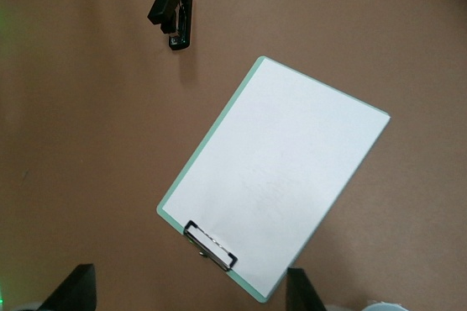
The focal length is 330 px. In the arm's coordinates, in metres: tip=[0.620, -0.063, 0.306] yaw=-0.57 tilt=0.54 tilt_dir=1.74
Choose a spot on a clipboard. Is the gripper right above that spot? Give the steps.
Clipboard: pixel (291, 138)
Where the gripper would land: (291, 256)
Error right in the picture ~ 0.012 m
Error up in the picture ~ 0.167 m
Picture right, in the arm's axes = (cos(yaw), sin(yaw)) = (cos(-0.57), sin(-0.57)) = (0.842, -0.540)
Picture up, in the arm's axes = (-sin(yaw), cos(yaw)) = (0.540, 0.842)
Move = error right * picture right + error up * picture up = 0.012 * (0.842, -0.540) + 0.167 * (0.540, 0.842) = (0.100, 0.134) m
Goal = tip + move = (0.620, -0.063) + (0.100, 0.134) = (0.720, 0.071) m
Distance to move = sqrt(0.100**2 + 0.134**2) = 0.167 m
Lined up (within 0.02 m)? 0.167 >= 0.02, so no
